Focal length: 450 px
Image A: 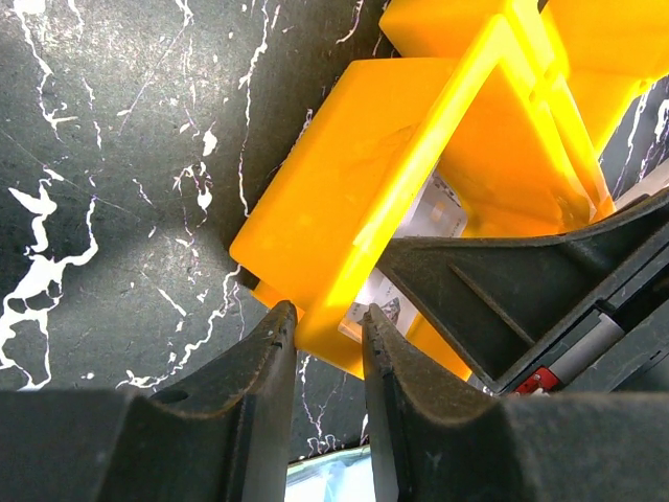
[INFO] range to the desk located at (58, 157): 14.7 cm
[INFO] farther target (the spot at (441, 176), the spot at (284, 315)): the spot at (441, 176)
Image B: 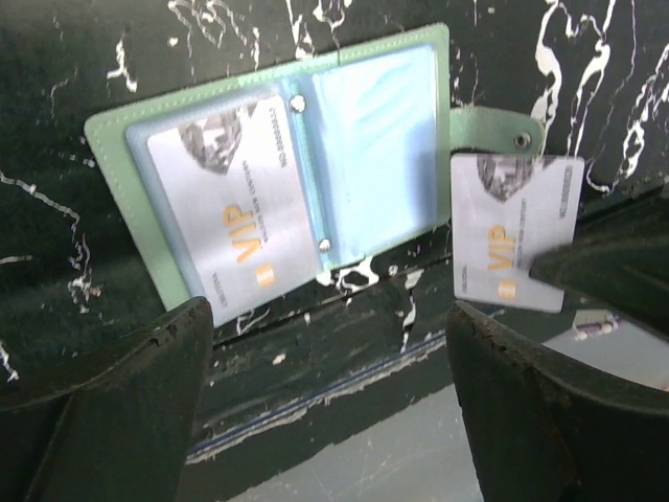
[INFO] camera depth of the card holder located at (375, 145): 21.2 cm
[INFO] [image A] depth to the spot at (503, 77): 14.8 cm
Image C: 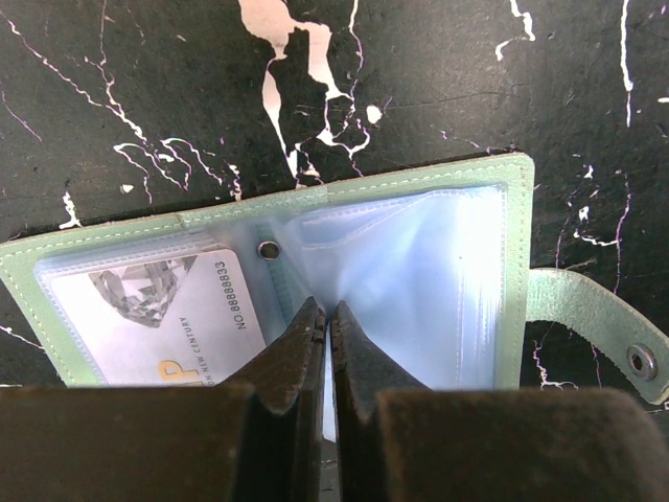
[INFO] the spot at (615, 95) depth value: 12.0 cm
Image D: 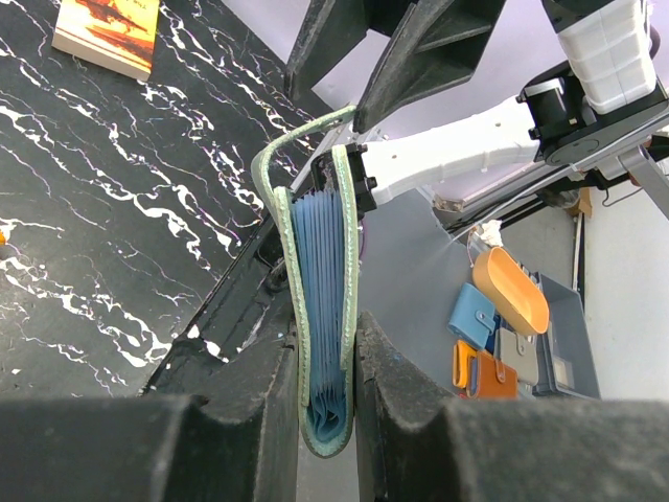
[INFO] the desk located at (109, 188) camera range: 49.6 cm
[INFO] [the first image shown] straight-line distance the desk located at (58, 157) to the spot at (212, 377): 10.7 cm
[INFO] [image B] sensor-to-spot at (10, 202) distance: 15.8 cm
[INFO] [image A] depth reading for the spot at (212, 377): 8.4 cm
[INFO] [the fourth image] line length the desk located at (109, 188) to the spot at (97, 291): 11.9 cm
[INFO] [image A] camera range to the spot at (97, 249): 16.2 cm
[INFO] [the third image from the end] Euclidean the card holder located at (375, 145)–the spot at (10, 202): 14.8 cm
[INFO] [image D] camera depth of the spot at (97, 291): 45.0 cm
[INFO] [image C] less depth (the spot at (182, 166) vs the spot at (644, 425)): the spot at (644, 425)
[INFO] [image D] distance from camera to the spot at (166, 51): 61.6 cm
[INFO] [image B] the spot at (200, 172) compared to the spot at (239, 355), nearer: the spot at (200, 172)
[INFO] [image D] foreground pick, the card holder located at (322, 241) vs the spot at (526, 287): the card holder located at (322, 241)
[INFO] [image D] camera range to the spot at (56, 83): 50.4 cm
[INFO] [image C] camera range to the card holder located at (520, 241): 13.8 cm
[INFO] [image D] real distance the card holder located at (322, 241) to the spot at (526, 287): 86.6 cm
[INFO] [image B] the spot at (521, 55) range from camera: 23.9 cm
